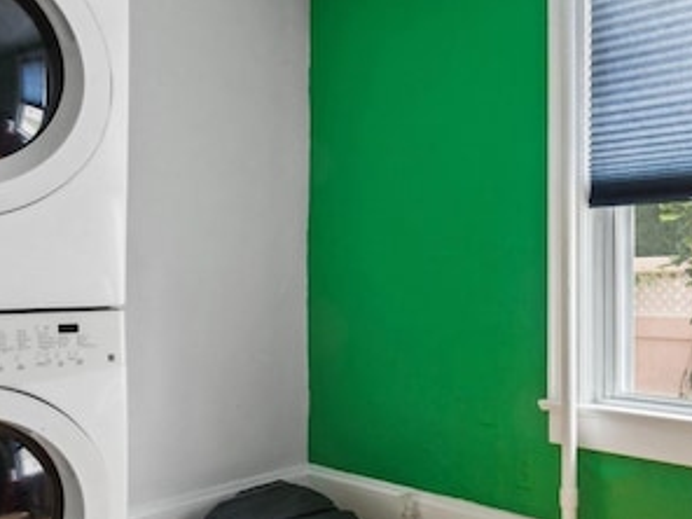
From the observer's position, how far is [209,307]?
2.85m

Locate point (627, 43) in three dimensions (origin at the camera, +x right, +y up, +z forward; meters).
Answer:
(0.82, 0.63, 2.10)

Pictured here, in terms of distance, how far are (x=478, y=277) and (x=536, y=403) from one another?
18.4 inches

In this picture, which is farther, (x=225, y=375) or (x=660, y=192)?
(x=225, y=375)

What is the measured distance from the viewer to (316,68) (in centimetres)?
313

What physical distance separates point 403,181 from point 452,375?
725mm

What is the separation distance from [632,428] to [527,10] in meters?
1.33

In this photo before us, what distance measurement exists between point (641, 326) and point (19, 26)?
174 centimetres

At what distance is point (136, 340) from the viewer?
2.68 m

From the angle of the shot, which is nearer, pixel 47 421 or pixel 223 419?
pixel 47 421

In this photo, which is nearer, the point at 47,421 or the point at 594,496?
the point at 47,421

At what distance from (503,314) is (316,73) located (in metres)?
1.35

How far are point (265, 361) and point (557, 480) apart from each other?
128cm

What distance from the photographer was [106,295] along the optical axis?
1.67 meters

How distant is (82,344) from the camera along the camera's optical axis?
1.62 m

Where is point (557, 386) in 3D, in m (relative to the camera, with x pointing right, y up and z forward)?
(0.64, -0.39, 2.17)

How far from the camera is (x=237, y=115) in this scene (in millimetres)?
2949

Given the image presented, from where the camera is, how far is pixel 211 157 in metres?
2.88

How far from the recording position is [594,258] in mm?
2192

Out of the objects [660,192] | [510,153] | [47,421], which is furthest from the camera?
[510,153]

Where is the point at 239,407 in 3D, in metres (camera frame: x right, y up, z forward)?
(-0.39, -0.57, 2.91)

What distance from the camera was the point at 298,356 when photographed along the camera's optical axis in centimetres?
310

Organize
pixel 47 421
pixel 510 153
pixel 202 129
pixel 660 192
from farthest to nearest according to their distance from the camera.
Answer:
pixel 202 129, pixel 510 153, pixel 660 192, pixel 47 421
